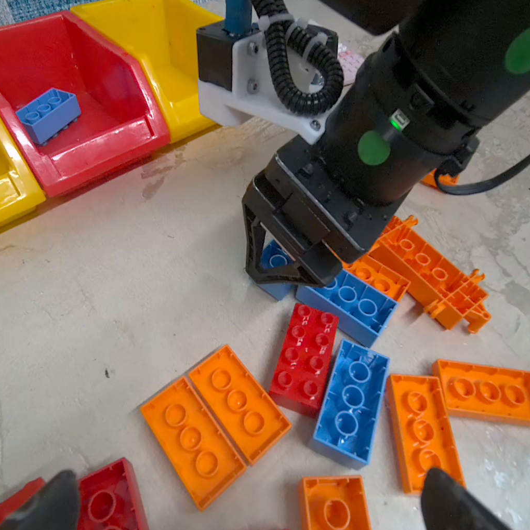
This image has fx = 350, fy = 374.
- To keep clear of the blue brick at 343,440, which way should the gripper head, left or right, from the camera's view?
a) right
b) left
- b
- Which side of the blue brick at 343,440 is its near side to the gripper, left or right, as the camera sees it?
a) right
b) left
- b
